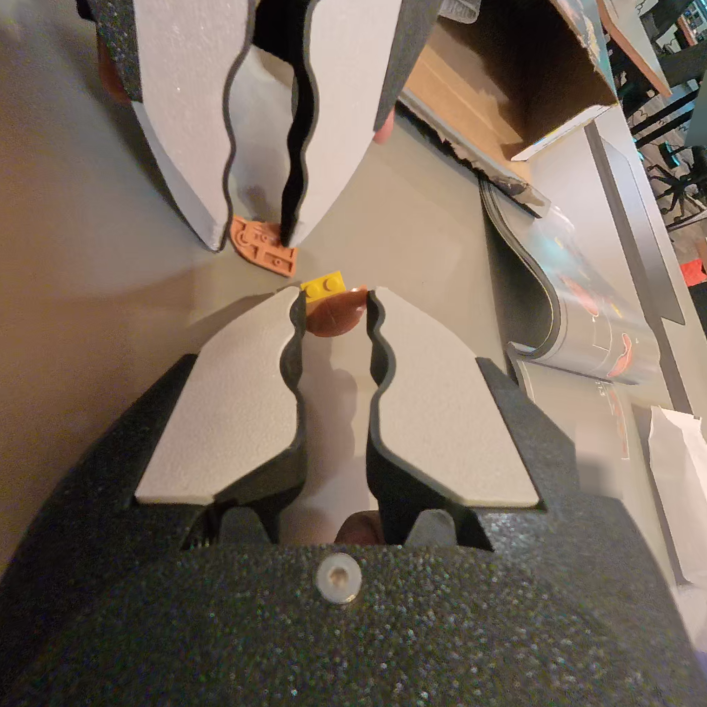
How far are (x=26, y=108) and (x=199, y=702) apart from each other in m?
0.17

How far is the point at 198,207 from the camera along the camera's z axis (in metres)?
0.12

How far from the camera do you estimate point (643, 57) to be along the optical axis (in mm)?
1810

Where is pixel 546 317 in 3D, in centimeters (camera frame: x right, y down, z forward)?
(13.6, -2.8, 27.1)

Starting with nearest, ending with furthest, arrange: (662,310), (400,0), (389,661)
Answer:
(389,661)
(400,0)
(662,310)

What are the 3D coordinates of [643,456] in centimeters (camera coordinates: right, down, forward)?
(23.1, 7.9, 32.0)

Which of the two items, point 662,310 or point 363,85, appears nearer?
point 363,85

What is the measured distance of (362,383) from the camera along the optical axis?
17.2 centimetres

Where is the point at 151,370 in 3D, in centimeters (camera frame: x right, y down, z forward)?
(-6.8, 0.5, 12.3)

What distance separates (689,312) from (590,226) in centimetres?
23.5

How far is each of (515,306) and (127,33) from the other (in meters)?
0.25

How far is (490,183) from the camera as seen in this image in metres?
0.28

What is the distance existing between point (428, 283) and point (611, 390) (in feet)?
0.59

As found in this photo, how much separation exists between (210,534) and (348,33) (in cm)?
12.9

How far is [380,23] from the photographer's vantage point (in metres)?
0.10

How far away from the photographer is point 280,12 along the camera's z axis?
11.7cm

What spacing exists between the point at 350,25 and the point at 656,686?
0.471 ft

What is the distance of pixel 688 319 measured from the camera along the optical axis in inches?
19.19

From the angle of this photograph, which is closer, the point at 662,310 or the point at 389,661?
the point at 389,661

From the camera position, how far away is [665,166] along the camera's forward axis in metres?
4.31

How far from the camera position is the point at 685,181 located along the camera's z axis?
3.48 meters

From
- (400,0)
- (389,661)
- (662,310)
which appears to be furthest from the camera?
(662,310)

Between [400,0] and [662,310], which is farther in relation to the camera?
[662,310]
